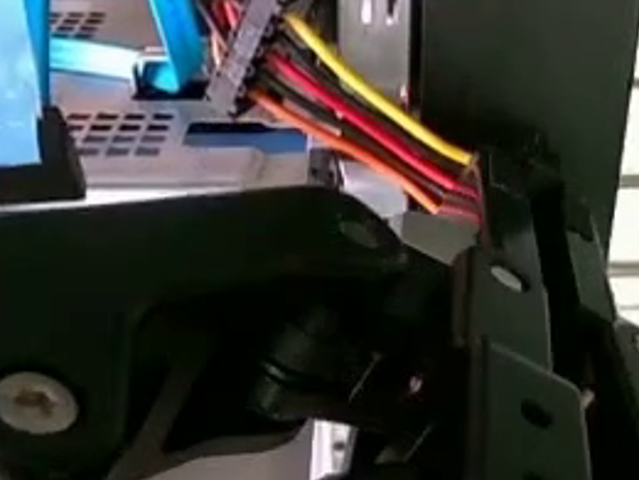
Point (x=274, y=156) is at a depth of 22.0 cm.
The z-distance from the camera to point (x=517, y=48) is 15.5 cm.
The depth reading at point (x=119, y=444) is 7.6 cm.
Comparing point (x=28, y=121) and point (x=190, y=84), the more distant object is point (x=190, y=84).
